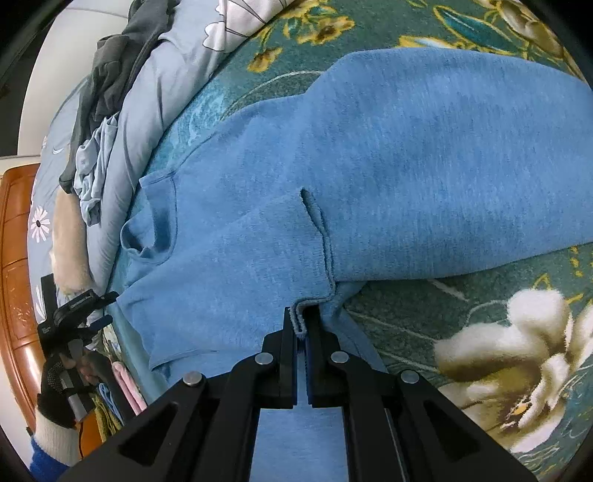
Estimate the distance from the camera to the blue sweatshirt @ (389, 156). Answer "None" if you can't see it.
90 millimetres
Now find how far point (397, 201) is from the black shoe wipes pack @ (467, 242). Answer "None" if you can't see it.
None
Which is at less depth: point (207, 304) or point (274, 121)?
point (274, 121)
